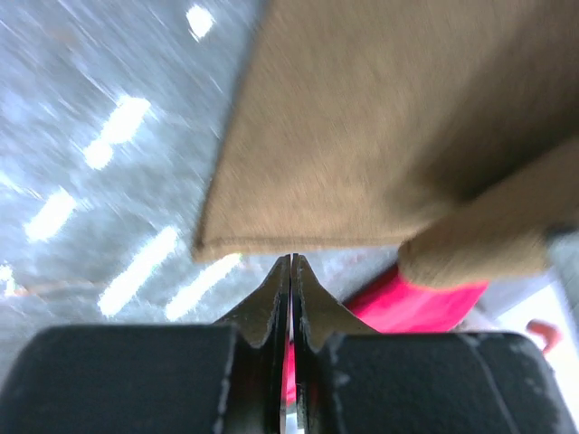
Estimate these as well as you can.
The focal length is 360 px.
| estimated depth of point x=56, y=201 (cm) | 14.8 |
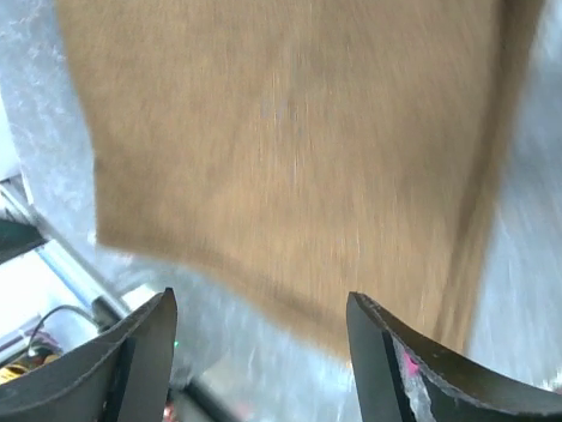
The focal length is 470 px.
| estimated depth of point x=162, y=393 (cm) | 12.3 |
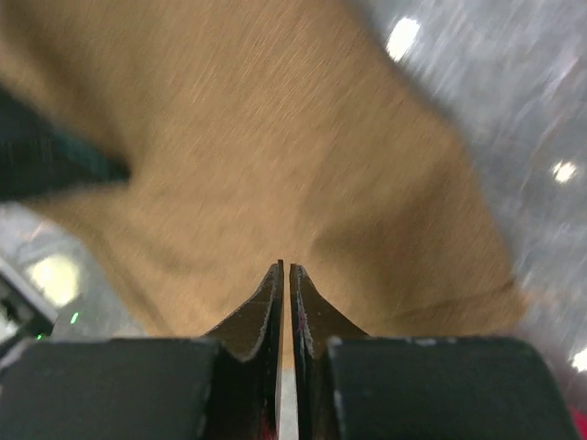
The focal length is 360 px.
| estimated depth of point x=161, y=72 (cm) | 16.7 |
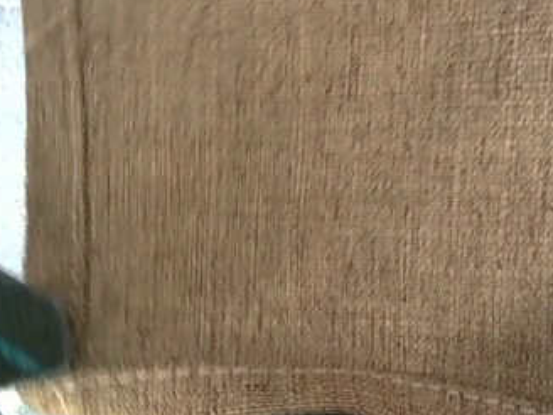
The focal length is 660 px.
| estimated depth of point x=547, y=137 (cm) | 10.4 |
